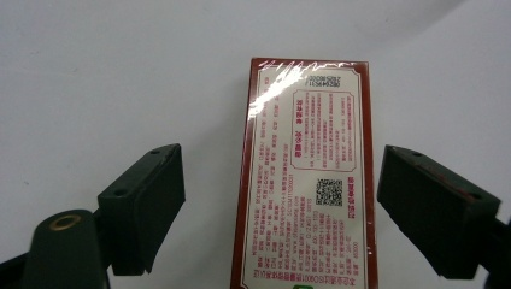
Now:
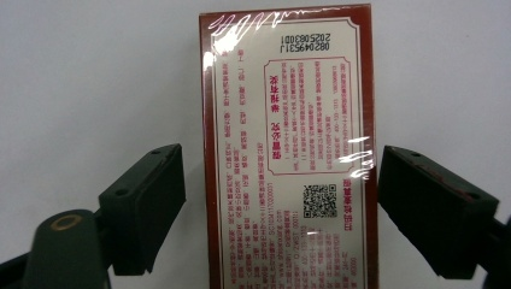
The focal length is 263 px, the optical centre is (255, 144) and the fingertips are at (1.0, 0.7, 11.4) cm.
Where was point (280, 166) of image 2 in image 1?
[300, 163]
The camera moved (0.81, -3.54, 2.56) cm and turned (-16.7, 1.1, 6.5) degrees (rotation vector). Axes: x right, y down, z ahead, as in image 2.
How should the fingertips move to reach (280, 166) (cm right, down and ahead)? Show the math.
Match in image 1: (300, 163)
Lens distortion: small
Corrected for the turn = (300, 163) rotated by (16.7, -1.1, -6.5) degrees = (293, 80)
Shift in y = 80 - 166 = -86 px
Pixels from centre = 80 - 144 = -64 px
Depth = (focal length * move down - pixels from centre * move ahead) / shift = (263 * (-3.54) - (-64) * 2.56) / (-86) = (-931.02 - (-163.84)) / (-86) = -767.18 / (-86) = 8.9 cm
Right of the camera = (x - centre x) * depth / focal length = (280 - 255) * 8.9 / 263 = 0.8 cm
Down from the camera = (y - centre y) * depth / focal length = (166 - 144) * 8.9 / 263 = 0.7 cm
From the fingertips = (right, down, depth) - fingertips = (0.8, 0.7, 8.9) - (1.0, 0.7, 11.4) = (-0.2, 0.0, -2.5) cm
Between the fingers? yes
